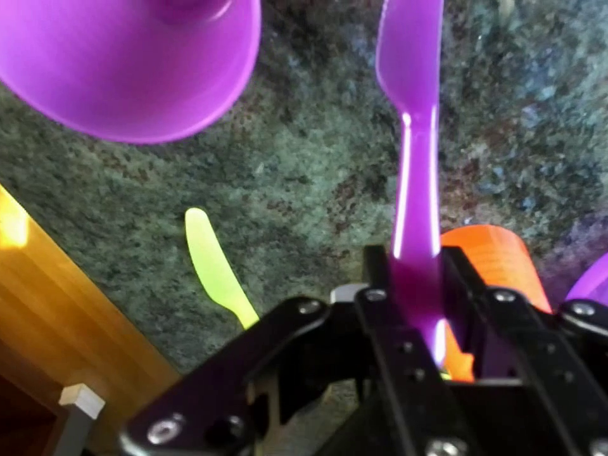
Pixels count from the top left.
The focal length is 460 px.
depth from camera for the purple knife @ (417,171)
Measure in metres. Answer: 0.156
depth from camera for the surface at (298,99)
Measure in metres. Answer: 0.224
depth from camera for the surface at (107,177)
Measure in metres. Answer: 0.250
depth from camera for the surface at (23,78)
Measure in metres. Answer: 0.135
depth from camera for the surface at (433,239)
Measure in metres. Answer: 0.158
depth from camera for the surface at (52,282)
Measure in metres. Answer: 1.606
